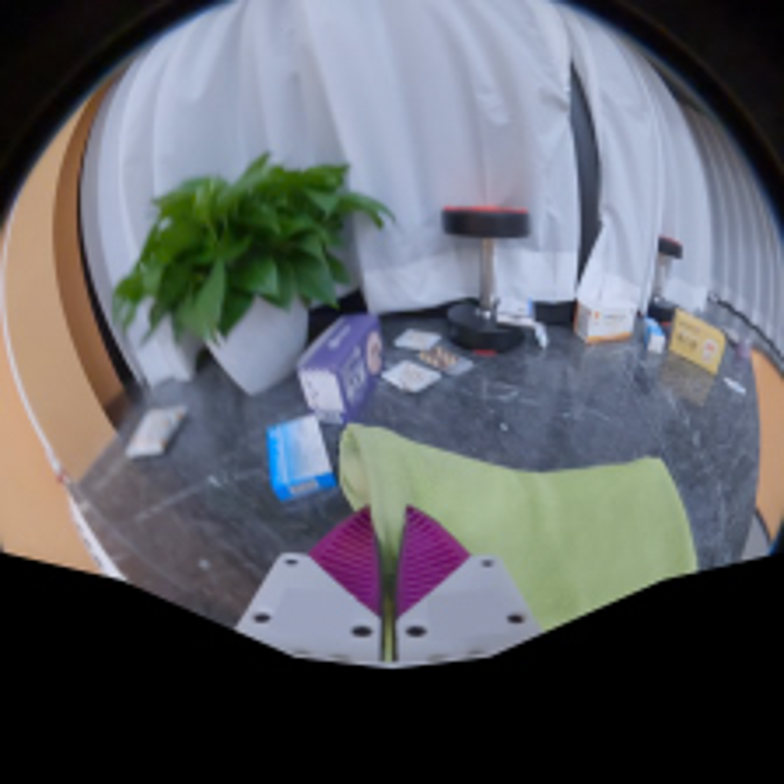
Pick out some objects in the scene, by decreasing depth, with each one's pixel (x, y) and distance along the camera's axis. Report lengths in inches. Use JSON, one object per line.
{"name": "white packet", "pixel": [421, 341], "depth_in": 23.8}
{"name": "white and orange box", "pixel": [600, 323], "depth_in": 20.9}
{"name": "white packet", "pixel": [407, 376], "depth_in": 19.9}
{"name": "white packet", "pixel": [155, 432], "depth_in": 16.3}
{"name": "purple box", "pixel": [341, 369], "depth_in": 15.3}
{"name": "blue and white box", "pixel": [295, 449], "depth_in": 14.1}
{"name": "green potted plant", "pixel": [239, 264], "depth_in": 13.7}

